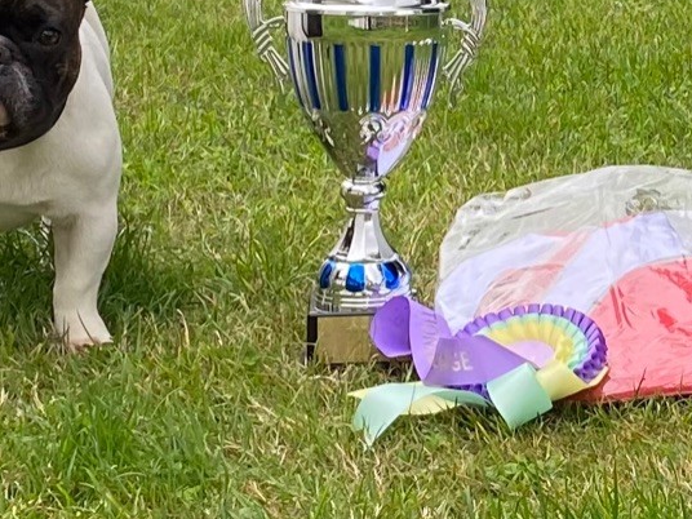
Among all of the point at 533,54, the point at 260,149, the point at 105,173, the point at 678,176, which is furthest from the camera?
the point at 533,54

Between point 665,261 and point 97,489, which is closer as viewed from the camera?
point 97,489

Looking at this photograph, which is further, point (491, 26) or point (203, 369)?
point (491, 26)

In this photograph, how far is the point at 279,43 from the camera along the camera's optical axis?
4678mm

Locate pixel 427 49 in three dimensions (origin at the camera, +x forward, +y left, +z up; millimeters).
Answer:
(2539, -144, 370)

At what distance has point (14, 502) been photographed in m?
2.12

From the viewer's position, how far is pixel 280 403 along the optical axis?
242cm

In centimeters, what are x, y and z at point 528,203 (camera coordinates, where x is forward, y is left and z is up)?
(314, -40, 12)

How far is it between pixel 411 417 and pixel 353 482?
0.20 meters

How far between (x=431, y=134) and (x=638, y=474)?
185 cm

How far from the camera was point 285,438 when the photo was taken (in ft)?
7.58

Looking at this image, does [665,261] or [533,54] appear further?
[533,54]

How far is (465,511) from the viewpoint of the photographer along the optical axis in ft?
6.71

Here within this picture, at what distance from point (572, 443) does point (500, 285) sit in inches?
21.5

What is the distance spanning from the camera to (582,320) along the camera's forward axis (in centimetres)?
242

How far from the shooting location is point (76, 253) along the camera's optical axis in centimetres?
257

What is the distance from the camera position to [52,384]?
253 centimetres

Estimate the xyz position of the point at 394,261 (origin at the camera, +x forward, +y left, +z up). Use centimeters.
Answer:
(266, -9, 0)

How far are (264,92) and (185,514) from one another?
240cm

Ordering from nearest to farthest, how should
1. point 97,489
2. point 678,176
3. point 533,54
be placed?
point 97,489 < point 678,176 < point 533,54

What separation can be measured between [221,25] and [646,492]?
10.8 feet

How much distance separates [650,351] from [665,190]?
2.32 feet

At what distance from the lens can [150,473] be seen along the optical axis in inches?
85.4
